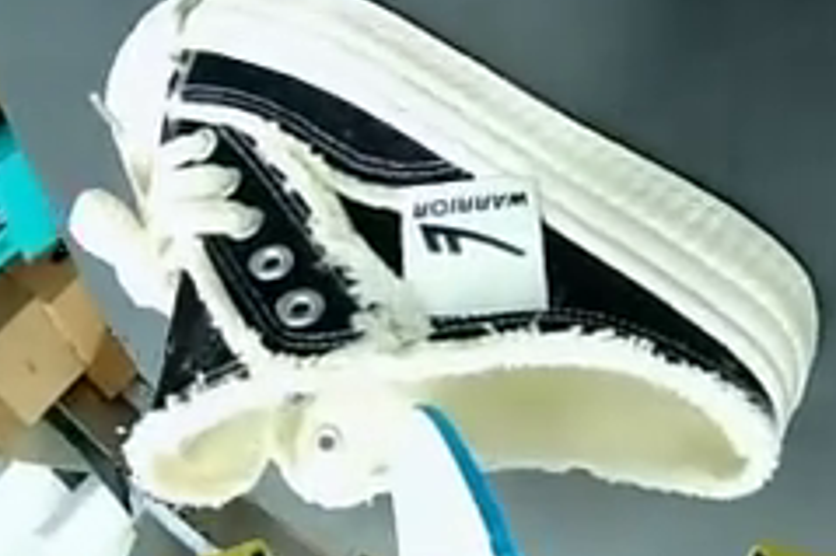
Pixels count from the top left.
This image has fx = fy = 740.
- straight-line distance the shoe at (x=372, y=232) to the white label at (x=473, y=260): 0.029 m
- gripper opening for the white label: 0.033 m
